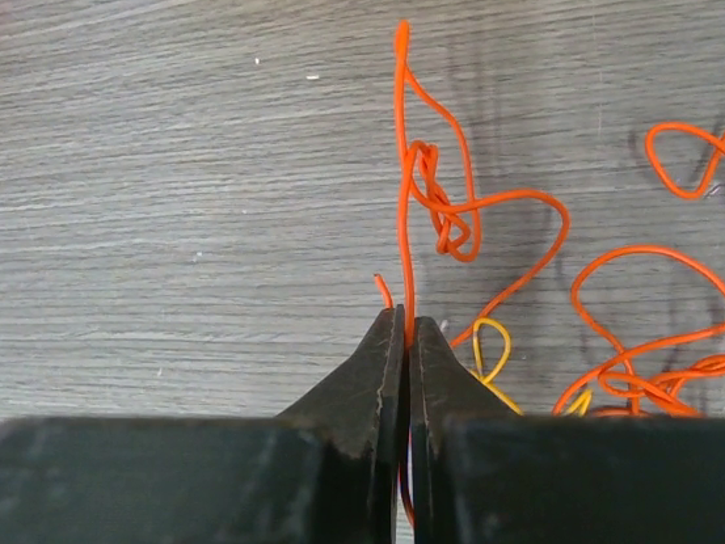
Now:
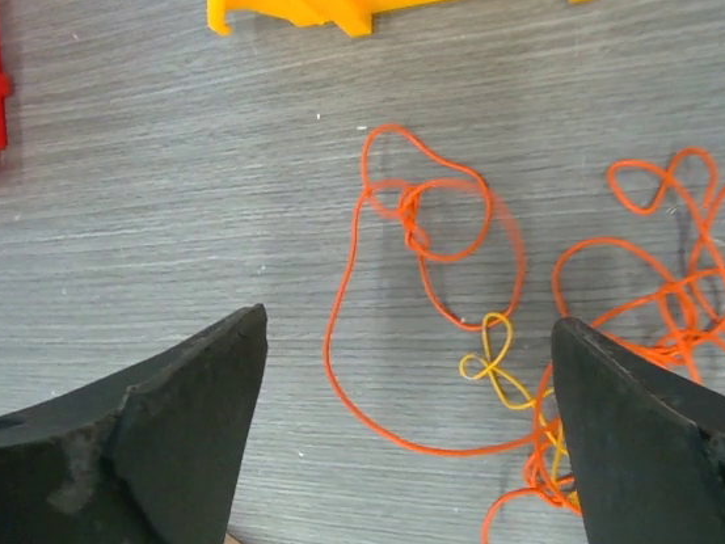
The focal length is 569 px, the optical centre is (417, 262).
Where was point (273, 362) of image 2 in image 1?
[217, 367]
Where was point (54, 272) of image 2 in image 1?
out of view
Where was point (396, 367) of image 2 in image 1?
hidden
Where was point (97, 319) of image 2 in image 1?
[8, 311]
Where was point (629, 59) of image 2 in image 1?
out of view
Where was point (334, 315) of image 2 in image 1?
[288, 313]
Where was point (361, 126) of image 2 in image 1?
[312, 75]
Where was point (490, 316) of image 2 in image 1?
[482, 322]
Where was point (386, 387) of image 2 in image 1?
hidden
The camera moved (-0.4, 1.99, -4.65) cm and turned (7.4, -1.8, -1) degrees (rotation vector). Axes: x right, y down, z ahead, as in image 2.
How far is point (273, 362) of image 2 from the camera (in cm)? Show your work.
Match in image 1: (217, 367)
Lens distortion: small
Without the rotation = (217, 367) rotated by (-7.4, 1.8, 1) degrees = (228, 440)
Shift in y = 440 − 362 = 78 px
Pixels from centre = 440 − 262 = 178 px
Depth = (focal length × move down − pixels from centre × move ahead) ÷ shift = (569 × 1.99 − 178 × (-4.65)) ÷ 78 = (1132.31 − (-827.7)) ÷ 78 = 1960.01 ÷ 78 = 25.1 cm
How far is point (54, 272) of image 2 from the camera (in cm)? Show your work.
Match in image 1: out of view, so can't triangulate
Depth by eye ≈ 29.2 cm
